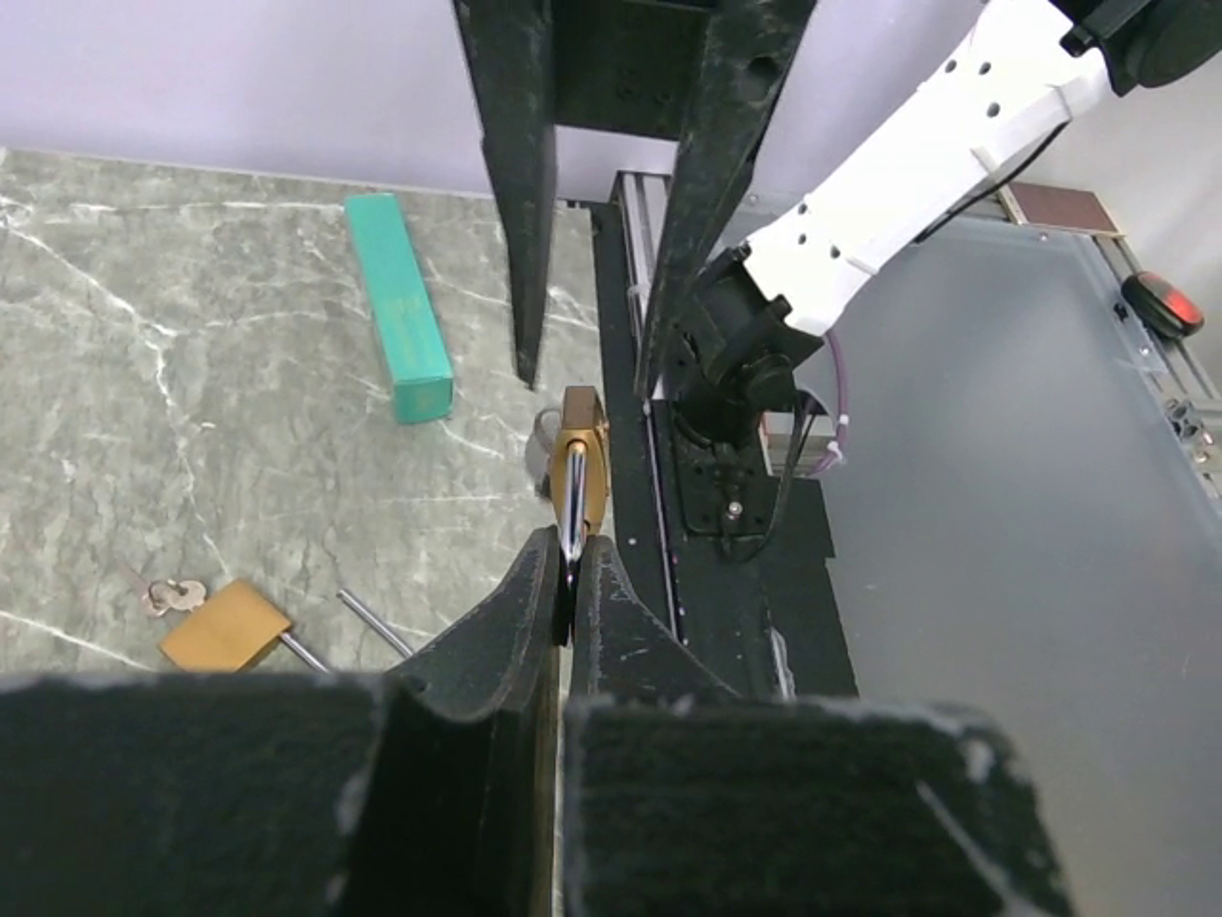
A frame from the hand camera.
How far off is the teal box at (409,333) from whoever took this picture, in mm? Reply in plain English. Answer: The z-distance from the camera to the teal box at (409,333) is 518 mm.
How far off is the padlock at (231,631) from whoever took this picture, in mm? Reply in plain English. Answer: The z-distance from the camera to the padlock at (231,631) is 425 mm.
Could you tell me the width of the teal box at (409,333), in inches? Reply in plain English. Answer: From the image, the width of the teal box at (409,333) is estimated at 1.6 in.
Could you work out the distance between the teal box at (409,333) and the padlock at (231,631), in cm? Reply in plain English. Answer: The real-world distance between the teal box at (409,333) and the padlock at (231,631) is approximately 22.2 cm.
